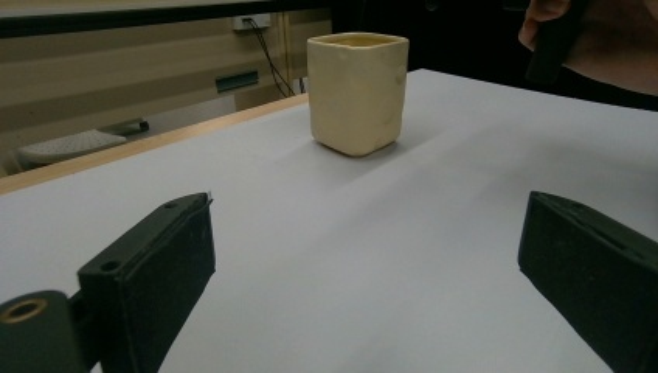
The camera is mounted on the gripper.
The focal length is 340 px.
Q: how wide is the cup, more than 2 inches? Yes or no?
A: Yes
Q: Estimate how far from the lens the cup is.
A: 11.6 inches
